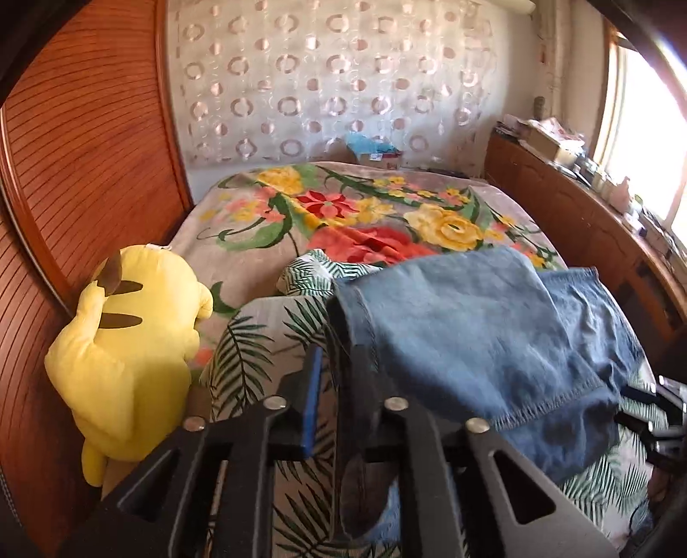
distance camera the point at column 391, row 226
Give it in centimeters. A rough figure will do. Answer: 86 cm.
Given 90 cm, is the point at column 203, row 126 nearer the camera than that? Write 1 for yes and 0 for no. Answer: 0
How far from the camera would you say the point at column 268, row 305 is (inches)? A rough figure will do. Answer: 11 in.
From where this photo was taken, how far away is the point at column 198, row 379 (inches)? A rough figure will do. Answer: 15 in.
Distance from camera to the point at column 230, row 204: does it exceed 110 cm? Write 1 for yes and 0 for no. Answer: 0
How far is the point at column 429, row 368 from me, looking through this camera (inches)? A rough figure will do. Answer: 6 in.
